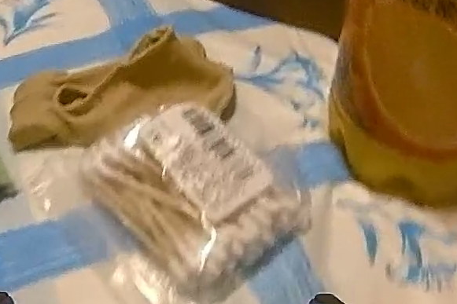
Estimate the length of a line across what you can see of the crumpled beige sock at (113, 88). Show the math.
True size ~ 10.3 cm
Edge pixels: (9, 110), (227, 66)
Size in the image = sqrt((227 - 9)**2 + (110 - 66)**2) = 222 px
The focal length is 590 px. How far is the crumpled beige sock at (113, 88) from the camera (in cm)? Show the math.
Distance from the camera = focal length * true size / size in the image = 590 * 10.3 / 222 = 27.4 cm
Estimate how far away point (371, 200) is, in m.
0.234
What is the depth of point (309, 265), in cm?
21.4
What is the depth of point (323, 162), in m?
0.250
